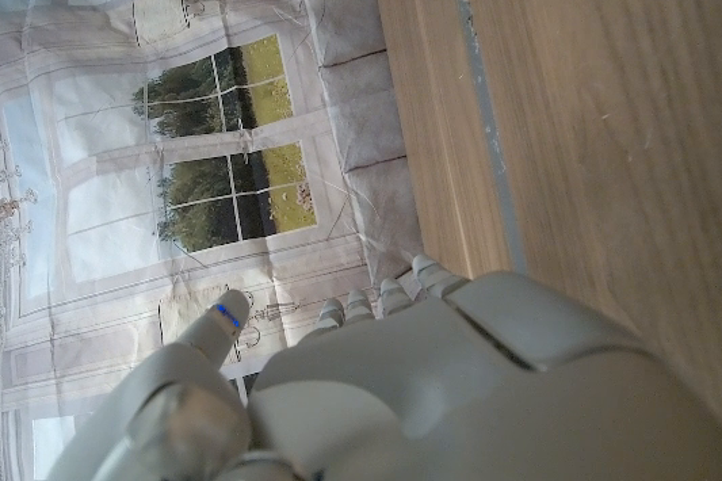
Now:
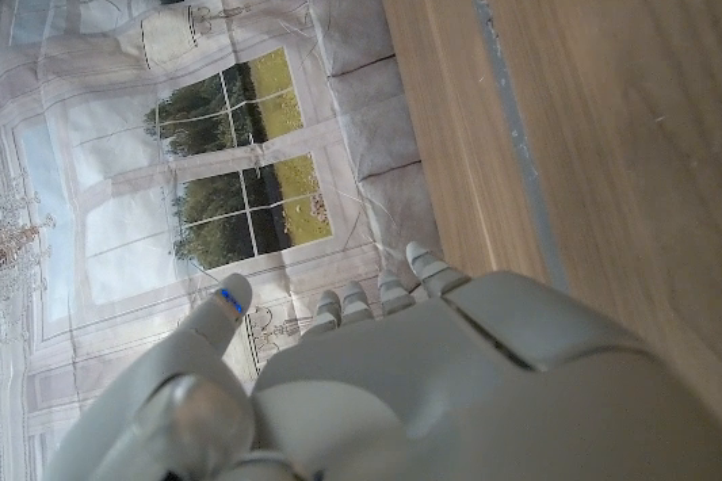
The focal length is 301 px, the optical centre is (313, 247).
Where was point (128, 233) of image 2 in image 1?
[111, 212]
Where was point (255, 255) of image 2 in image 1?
[239, 240]
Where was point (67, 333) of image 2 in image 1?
[45, 310]
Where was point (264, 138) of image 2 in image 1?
[254, 125]
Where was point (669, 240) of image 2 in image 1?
[610, 229]
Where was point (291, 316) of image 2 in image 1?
[273, 301]
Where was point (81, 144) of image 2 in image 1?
[66, 119]
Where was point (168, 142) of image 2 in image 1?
[156, 123]
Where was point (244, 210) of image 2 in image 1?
[230, 195]
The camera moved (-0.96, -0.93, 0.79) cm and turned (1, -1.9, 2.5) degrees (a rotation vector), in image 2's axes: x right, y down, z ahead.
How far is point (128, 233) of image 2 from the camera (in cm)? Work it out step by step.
Match in image 1: (111, 212)
Lens distortion: small
Corrected for the turn = (111, 212) rotated by (-1, 1.9, -2.5) degrees = (124, 226)
Parallax in y = 226 − 233 = -7 px, too small to triangulate
Depth by eye ≈ 49.7 cm
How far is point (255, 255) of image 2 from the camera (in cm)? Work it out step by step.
Match in image 1: (239, 240)
Lens distortion: small
Corrected for the turn = (239, 240) rotated by (-1, 1.9, -2.5) degrees = (249, 248)
Parallax in y = 248 − 255 = -7 px, too small to triangulate
Depth by eye ≈ 47.8 cm
